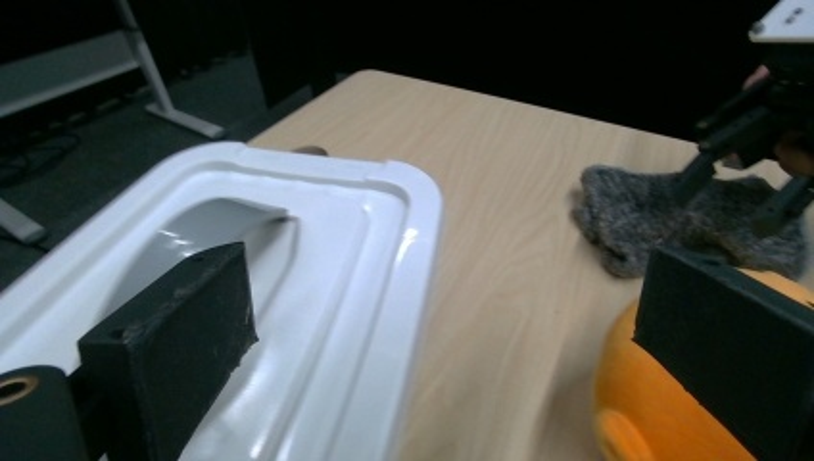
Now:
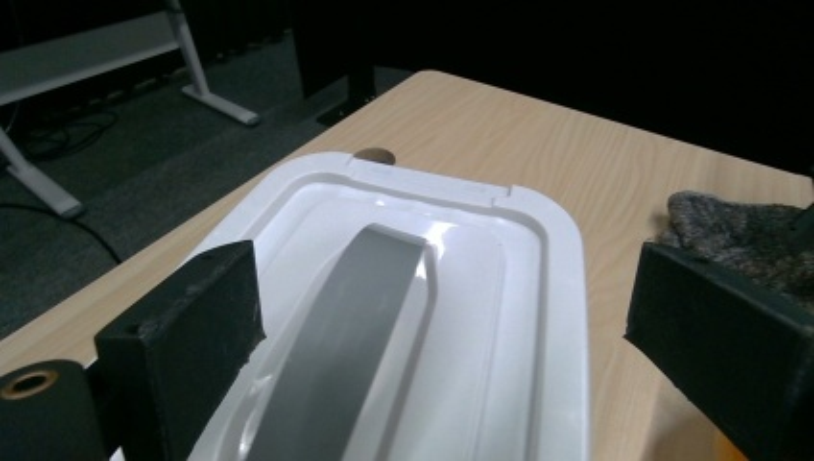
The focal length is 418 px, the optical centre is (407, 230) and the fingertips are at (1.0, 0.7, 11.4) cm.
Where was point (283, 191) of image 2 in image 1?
[172, 179]
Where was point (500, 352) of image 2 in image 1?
[346, 304]
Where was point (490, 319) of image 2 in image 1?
[342, 277]
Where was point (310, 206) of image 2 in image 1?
[199, 192]
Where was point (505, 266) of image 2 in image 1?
[368, 231]
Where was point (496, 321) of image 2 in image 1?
[348, 279]
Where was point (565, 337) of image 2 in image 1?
[405, 286]
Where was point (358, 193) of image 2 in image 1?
[245, 177]
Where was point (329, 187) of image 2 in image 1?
[220, 174]
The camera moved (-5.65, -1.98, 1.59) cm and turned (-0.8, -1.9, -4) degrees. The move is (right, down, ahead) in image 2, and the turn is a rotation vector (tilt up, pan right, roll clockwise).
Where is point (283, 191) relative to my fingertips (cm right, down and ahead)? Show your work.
Same point in image 1: (172, 179)
Lens distortion: small
Corrected for the turn = (172, 179) rotated by (0.8, 1.9, 4) degrees = (194, 158)
Shift in x = 194 - 283 = -89 px
Pixels from centre = 194 - 407 = -213 px
Depth = (focal length × move right - pixels from centre × move ahead) / shift = (418 × (-5.65) - (-213) × 1.59) / (-89) = (-2361.7 - (-338.67)) / (-89) = -2023.03 / (-89) = 22.7 cm
Right of the camera = (x - centre x) × depth / focal length = (283 - 407) × 22.7 / 418 = -6.7 cm
Down from the camera = (y - centre y) × depth / focal length = (191 - 230) × 22.7 / 418 = -2.1 cm
Offset = (right, down, depth) - fingertips = (-6.7, -2.1, 22.7) - (1.0, 0.7, 11.4) = (-7.7, -2.8, 11.3) cm
Between the fingers? no
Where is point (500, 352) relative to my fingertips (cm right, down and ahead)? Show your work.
Same point in image 1: (346, 304)
Lens distortion: small
Corrected for the turn = (346, 304) rotated by (0.8, 1.9, 4) degrees = (355, 294)
Shift in x = 355 - 500 = -145 px
Pixels from centre = 355 - 407 = -52 px
Depth = (focal length × move right - pixels from centre × move ahead) / shift = (418 × (-5.65) - (-52) × 1.59) / (-145) = (-2361.7 - (-82.68)) / (-145) = -2279.02 / (-145) = 15.7 cm
Right of the camera = (x - centre x) × depth / focal length = (500 - 407) × 15.7 / 418 = 3.5 cm
Down from the camera = (y - centre y) × depth / focal length = (352 - 230) × 15.7 / 418 = 4.6 cm
Offset = (right, down, depth) - fingertips = (3.5, 4.6, 15.7) - (1.0, 0.7, 11.4) = (2.5, 3.9, 4.3) cm
Between the fingers? no
